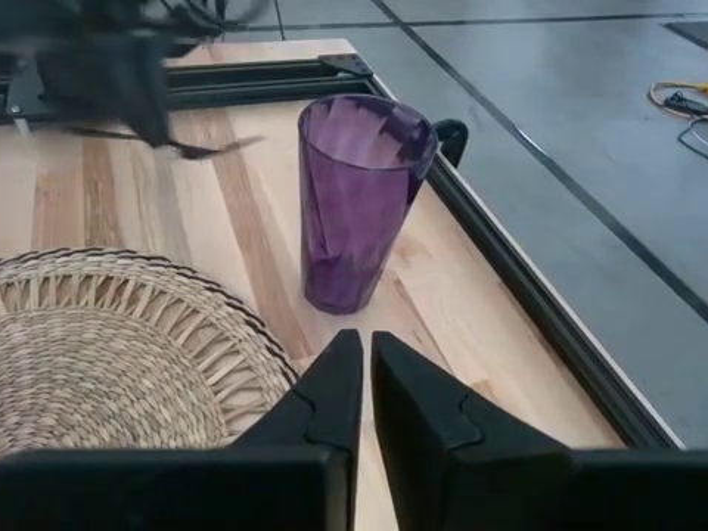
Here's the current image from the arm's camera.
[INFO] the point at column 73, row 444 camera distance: 0.282 m
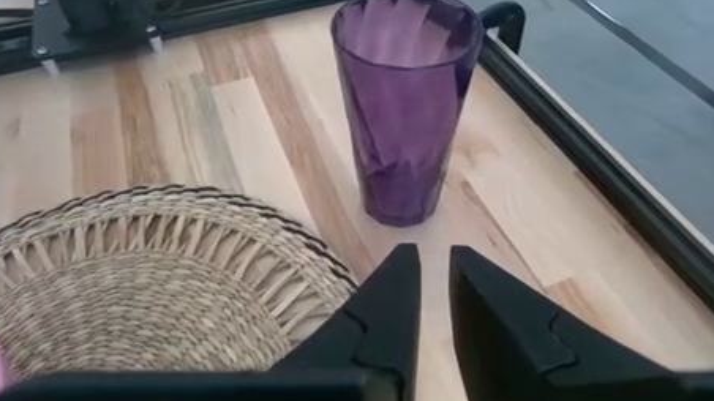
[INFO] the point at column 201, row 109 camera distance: 0.489 m
